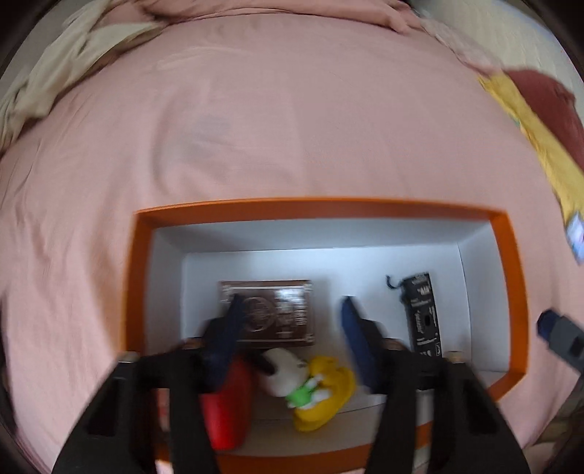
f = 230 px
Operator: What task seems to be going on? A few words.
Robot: picking or placing small items
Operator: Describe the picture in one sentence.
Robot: A dark gripper is above an open orange box with a white inside, holding a few small items and resting on pink fabric.
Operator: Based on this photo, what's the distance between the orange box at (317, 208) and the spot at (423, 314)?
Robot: Around 10.5 cm.
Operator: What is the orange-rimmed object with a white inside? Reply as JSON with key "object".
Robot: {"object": "box"}
